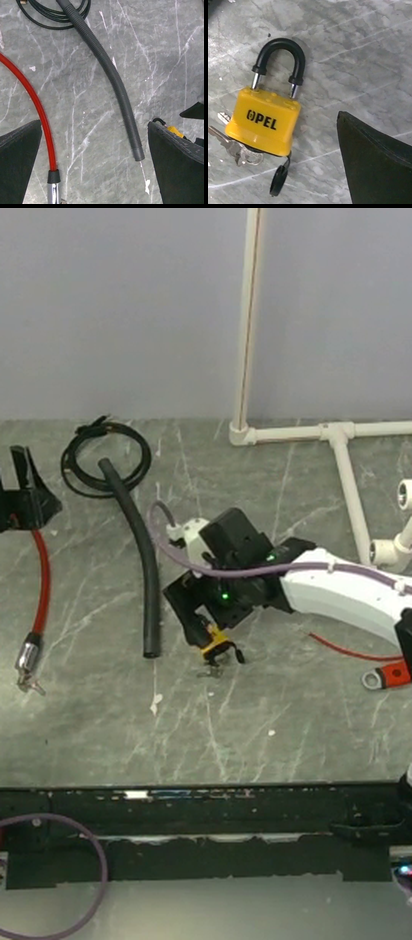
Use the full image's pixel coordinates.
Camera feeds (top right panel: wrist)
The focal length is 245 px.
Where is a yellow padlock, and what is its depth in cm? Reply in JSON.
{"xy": [265, 121], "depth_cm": 16.5}
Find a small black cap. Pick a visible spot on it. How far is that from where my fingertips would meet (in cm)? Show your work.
Where the fingertips would meet: at (268, 115), depth ≈ 14.9 cm
Small black cap: at (278, 180), depth ≈ 19.5 cm
Ahead = object depth - fingertip depth = 19.5 - 14.9 = 4.6 cm
Right of the fingertips ≈ 0.6 cm
Down from the fingertips ≈ 5.8 cm
Total distance = √(ahead² + right² + down²) = √(4.6² + 0.6² + 5.8²) = 7.4 cm
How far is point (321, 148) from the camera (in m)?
0.20
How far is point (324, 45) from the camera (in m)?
0.17
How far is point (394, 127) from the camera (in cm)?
18.2
